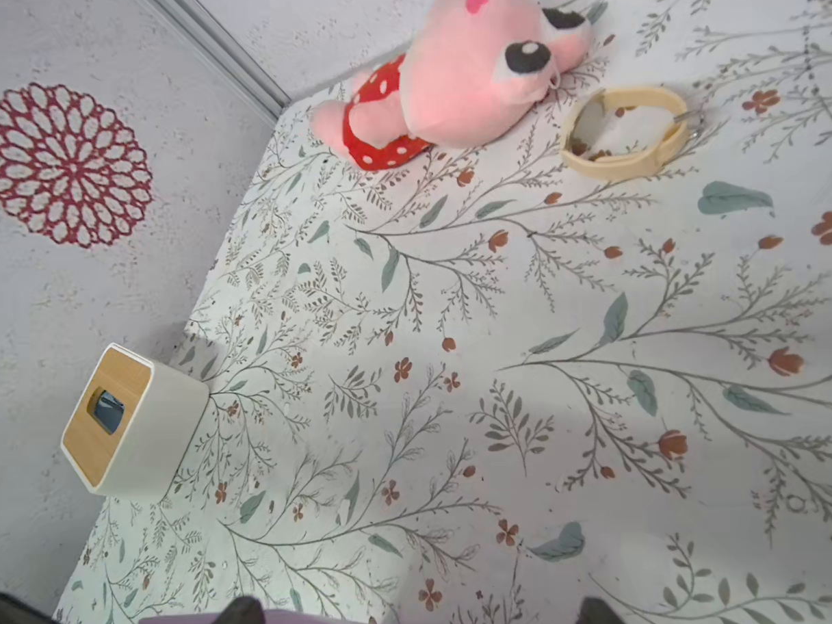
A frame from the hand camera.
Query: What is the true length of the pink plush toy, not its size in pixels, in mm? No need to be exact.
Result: Around 168 mm.
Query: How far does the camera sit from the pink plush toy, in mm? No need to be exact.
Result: Around 281 mm.
